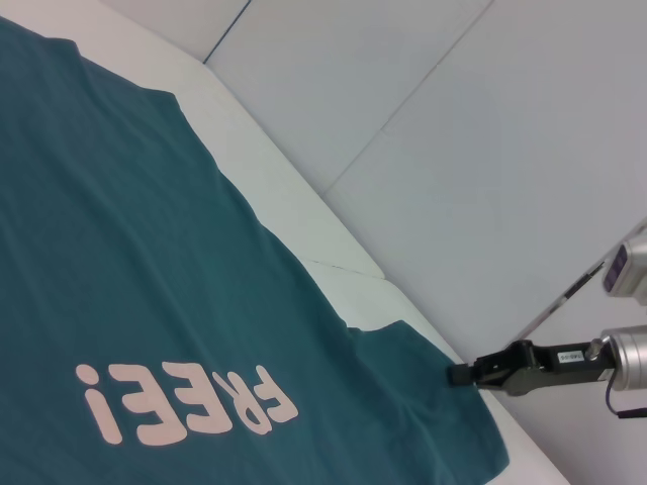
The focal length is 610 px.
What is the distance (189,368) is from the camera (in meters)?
0.396

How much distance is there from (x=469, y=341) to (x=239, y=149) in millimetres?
434

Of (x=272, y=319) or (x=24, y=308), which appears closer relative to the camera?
(x=24, y=308)

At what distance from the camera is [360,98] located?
1022 mm

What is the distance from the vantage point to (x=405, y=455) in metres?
0.498

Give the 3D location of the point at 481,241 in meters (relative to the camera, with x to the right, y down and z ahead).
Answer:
(0.237, -0.007, 0.892)

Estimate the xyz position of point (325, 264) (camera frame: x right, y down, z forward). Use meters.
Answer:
(0.010, 0.022, 0.769)

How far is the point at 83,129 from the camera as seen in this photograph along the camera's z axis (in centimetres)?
56.2

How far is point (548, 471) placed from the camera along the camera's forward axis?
0.762 m

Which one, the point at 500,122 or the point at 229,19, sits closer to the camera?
the point at 500,122

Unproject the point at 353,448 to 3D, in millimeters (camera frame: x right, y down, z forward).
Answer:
(27, 150, 461)

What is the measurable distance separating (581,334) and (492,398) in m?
0.143

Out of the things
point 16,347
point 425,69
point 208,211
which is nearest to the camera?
point 16,347

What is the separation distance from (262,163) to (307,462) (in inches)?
23.36

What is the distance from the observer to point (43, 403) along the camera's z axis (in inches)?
11.55

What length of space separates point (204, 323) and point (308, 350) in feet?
0.393

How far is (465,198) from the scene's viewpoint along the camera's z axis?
91.1cm

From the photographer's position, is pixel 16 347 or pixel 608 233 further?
pixel 608 233

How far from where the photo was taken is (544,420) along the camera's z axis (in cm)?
82.3

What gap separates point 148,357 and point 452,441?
1.111 ft

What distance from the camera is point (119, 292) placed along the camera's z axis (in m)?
0.407

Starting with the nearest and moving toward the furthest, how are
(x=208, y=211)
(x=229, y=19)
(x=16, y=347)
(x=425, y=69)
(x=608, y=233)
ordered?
(x=16, y=347), (x=208, y=211), (x=608, y=233), (x=425, y=69), (x=229, y=19)

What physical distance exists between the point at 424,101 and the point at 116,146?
53.2cm
